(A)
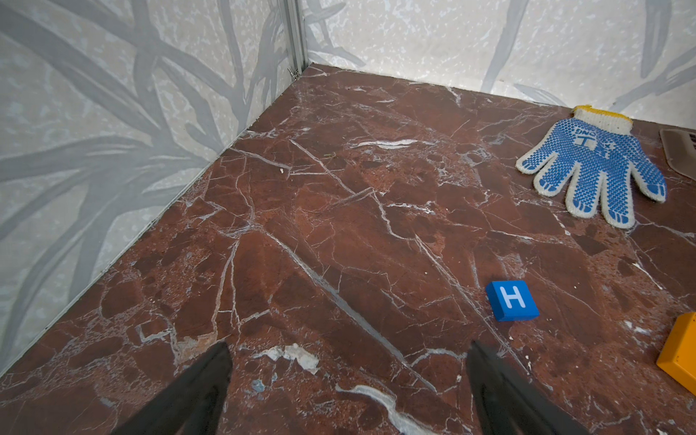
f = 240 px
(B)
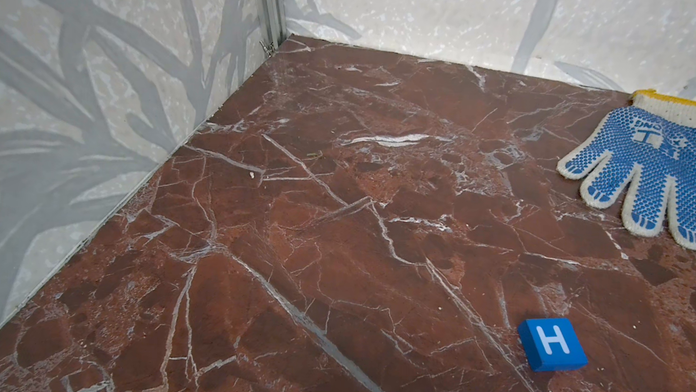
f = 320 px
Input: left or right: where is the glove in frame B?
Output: right
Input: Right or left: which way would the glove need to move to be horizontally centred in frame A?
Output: left
